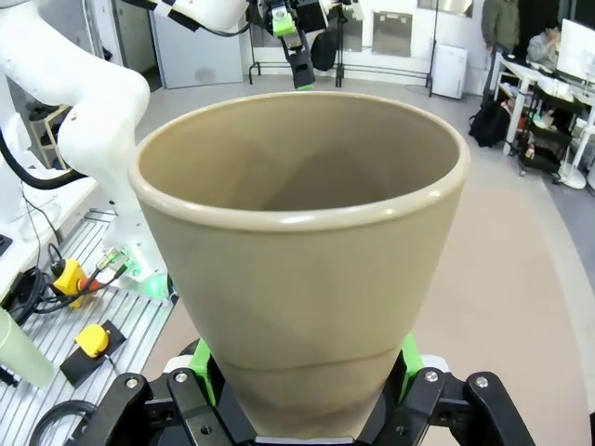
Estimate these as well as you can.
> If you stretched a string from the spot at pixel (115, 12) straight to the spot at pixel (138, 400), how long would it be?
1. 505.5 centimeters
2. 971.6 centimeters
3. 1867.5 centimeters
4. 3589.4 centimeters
1.
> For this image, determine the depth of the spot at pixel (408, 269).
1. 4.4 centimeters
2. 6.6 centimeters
2.
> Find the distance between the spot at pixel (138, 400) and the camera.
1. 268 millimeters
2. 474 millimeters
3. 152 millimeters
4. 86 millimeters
4.
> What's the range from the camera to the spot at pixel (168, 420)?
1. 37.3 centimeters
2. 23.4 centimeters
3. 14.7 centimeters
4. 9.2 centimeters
4.
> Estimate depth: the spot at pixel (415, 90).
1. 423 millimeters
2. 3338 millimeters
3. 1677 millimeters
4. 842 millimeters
2.
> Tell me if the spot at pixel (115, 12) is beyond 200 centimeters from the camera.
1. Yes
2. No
1.
